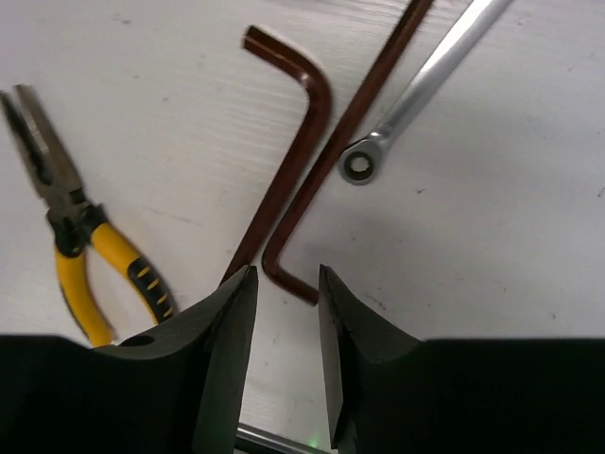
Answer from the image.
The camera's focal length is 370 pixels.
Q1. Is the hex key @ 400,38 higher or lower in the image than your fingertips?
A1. Higher.

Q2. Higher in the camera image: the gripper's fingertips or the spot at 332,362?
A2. The gripper's fingertips.

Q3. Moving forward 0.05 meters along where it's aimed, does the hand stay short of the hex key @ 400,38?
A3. Yes.

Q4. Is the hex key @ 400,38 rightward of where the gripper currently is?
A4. Yes.

